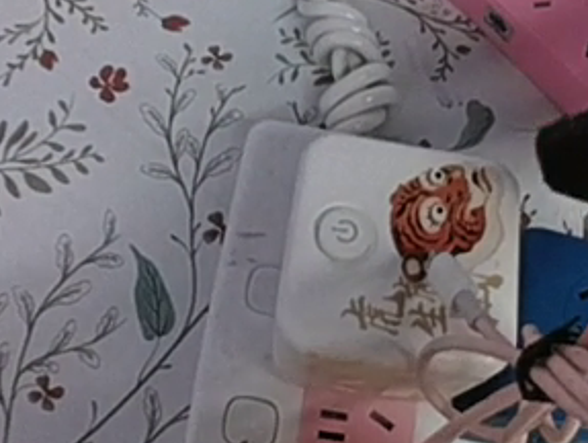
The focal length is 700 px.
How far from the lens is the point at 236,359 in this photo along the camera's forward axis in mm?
203

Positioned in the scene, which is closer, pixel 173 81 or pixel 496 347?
pixel 496 347

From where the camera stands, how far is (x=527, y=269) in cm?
19.2

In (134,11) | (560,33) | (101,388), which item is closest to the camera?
(101,388)

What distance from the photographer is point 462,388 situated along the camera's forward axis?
156 millimetres

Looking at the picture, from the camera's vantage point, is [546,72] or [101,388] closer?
[101,388]

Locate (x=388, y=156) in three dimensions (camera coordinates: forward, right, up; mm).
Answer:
(170, 23, 16)

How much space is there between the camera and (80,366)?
234 millimetres

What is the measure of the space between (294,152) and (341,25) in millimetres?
71

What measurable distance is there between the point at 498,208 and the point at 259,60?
0.149 m

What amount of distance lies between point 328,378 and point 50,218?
0.139 meters

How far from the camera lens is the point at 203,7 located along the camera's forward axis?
294mm

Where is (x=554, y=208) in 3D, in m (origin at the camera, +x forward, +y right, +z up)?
(0.265, 0.103, 0.004)

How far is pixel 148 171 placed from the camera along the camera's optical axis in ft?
0.864

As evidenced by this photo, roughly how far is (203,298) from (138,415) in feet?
0.155

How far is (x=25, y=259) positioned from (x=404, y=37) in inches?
7.12

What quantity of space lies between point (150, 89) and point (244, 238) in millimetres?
91

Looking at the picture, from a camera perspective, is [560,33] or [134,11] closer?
[560,33]

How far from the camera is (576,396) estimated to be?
3.95 inches

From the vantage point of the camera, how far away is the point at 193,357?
9.34 inches

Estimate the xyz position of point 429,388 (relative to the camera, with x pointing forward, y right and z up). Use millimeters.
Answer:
(154, 30, -38)

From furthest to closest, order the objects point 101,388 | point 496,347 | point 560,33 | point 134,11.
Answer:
point 134,11 > point 560,33 > point 101,388 > point 496,347

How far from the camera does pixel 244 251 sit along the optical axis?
0.219 m
